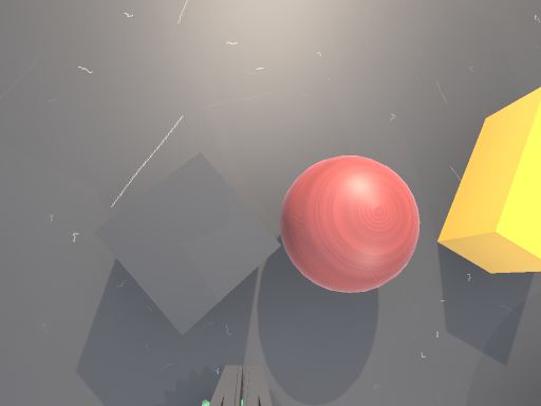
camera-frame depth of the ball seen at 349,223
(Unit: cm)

12.9 cm

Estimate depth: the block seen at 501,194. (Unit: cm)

16.7 cm

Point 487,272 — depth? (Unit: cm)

19.7 cm

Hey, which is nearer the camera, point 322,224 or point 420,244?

point 322,224

